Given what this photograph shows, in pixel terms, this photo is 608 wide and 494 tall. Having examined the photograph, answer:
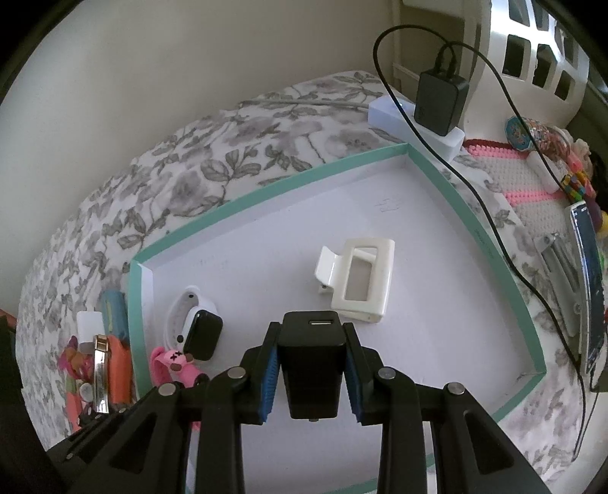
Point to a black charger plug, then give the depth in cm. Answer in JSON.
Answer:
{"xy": [312, 361], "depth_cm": 9.7}

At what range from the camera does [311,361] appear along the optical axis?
0.319 ft

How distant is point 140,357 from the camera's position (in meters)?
0.149

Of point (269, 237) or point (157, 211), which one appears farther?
point (157, 211)

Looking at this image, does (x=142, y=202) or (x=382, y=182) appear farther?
(x=142, y=202)

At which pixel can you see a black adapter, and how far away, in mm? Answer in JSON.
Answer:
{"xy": [441, 102], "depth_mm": 153}

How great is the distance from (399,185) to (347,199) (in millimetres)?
53

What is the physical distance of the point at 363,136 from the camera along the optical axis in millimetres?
236

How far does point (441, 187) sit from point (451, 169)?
3.6 cm

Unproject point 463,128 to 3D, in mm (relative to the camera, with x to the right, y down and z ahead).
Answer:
(201, -181, 214)

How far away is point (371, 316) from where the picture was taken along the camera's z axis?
0.444ft

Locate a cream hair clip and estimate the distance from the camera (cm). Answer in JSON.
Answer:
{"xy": [357, 279], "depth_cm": 14.2}

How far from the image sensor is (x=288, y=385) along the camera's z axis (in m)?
0.103

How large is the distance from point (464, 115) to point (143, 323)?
424 millimetres

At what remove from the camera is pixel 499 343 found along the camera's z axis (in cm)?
12.8

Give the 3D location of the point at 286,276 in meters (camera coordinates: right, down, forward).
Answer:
(-0.017, 0.007, 0.179)

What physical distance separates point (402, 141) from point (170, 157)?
0.337m

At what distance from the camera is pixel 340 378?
10.1 cm

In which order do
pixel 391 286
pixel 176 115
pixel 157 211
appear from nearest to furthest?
pixel 391 286 < pixel 157 211 < pixel 176 115

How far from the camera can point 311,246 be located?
0.186 meters
